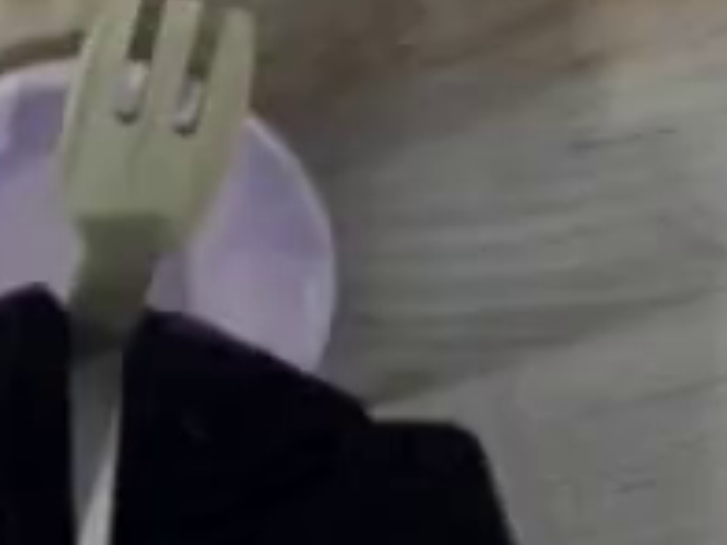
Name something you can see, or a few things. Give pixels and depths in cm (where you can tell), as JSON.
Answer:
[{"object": "pink plate", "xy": [268, 235], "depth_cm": 22.6}, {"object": "fork", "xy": [139, 157]}]

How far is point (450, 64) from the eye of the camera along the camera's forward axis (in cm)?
22.9

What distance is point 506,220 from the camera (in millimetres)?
241

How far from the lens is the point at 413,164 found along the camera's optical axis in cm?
23.5

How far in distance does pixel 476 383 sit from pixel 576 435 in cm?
2.2

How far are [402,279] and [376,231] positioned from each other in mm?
10

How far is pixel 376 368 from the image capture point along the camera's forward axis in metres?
0.248

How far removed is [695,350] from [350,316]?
61 millimetres

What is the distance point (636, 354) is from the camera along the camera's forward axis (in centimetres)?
25.6

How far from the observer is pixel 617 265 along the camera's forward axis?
24.9 cm

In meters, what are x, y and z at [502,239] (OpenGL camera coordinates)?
(0.023, 0.006, -0.243)

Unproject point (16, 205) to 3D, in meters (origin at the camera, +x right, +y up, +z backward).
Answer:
(-0.057, 0.011, -0.220)

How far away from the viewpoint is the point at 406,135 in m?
0.232

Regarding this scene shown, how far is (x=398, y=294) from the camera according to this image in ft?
0.798

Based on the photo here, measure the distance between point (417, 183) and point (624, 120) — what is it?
0.035 meters
